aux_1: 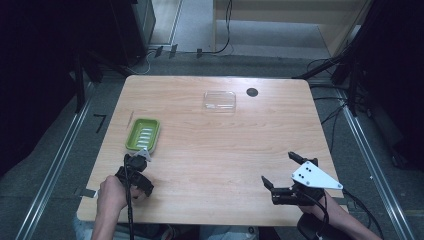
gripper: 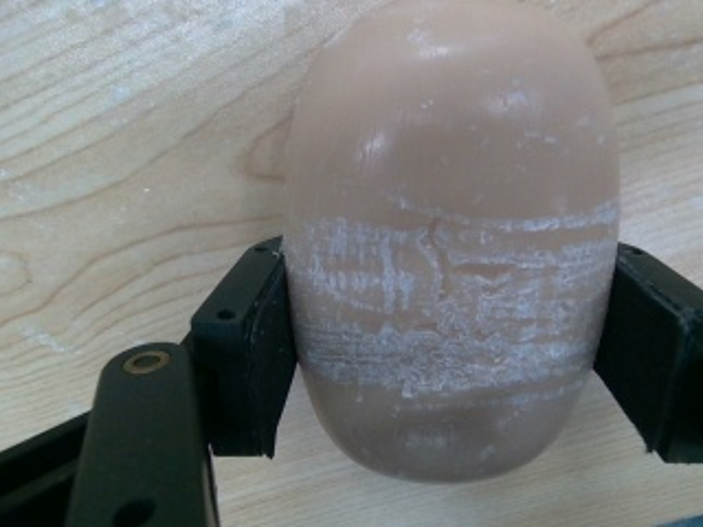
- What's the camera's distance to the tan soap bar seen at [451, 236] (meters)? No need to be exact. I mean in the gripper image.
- 0.07 m
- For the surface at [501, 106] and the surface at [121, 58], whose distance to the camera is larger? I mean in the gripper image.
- The surface at [121, 58]
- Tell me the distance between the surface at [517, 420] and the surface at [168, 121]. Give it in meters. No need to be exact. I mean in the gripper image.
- 0.09 m
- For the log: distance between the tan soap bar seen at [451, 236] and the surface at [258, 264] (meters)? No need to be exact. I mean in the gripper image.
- 0.03 m
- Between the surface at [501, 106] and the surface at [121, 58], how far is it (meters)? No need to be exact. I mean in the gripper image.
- 0.07 m
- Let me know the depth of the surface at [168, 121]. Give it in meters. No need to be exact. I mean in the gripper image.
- 0.09 m
